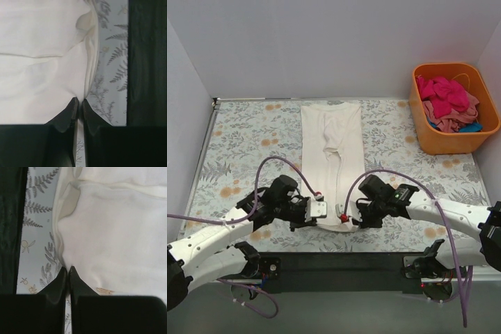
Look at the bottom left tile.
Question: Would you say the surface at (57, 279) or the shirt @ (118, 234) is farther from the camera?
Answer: the shirt @ (118, 234)

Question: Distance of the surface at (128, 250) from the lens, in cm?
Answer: 17.8cm

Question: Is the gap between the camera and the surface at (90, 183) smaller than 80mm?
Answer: no

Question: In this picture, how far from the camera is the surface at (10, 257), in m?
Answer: 0.173m

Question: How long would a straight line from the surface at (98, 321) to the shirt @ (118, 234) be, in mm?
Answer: 149mm

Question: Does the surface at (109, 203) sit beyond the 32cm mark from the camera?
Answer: no

